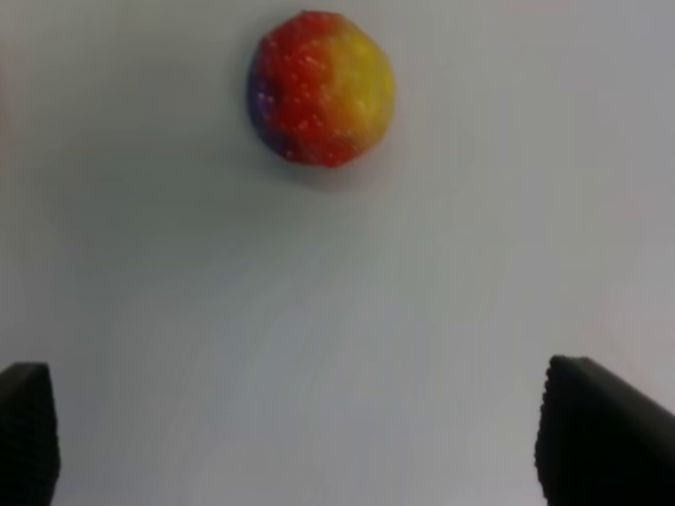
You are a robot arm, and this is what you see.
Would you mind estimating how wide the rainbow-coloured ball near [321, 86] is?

Close to 6.7 cm.

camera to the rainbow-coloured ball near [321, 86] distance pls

30.6 cm.

